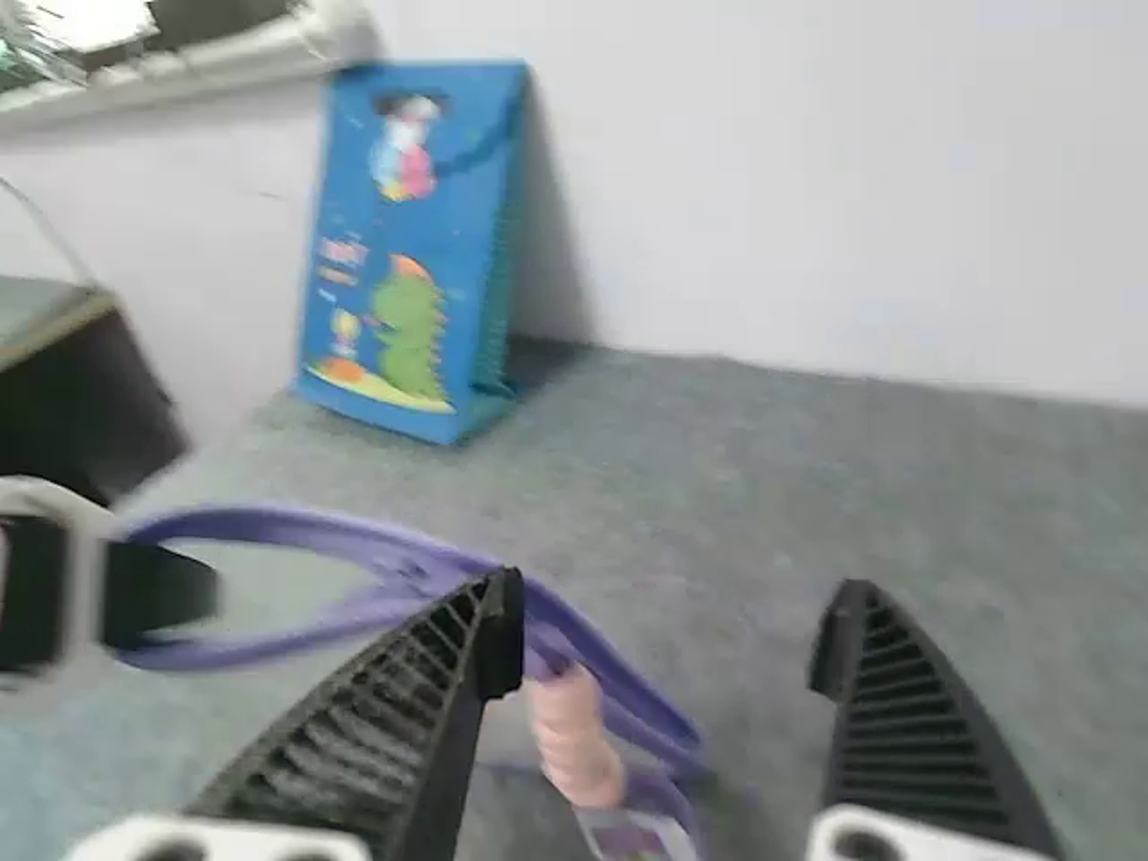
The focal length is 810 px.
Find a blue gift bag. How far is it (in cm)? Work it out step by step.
Pixel: (408, 277)
Edge pixels: (403, 432), (416, 64)
Span in pixels = sqrt((416 - 403)^2 + (432 - 64)^2) = 368 px
Real span: about 26.2 cm
Distance from the camera = focal length * real span / span in pixels = 810 * 26.2 / 368 = 57.7 cm
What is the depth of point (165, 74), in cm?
72.9
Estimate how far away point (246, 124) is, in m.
0.737
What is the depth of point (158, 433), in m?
1.343
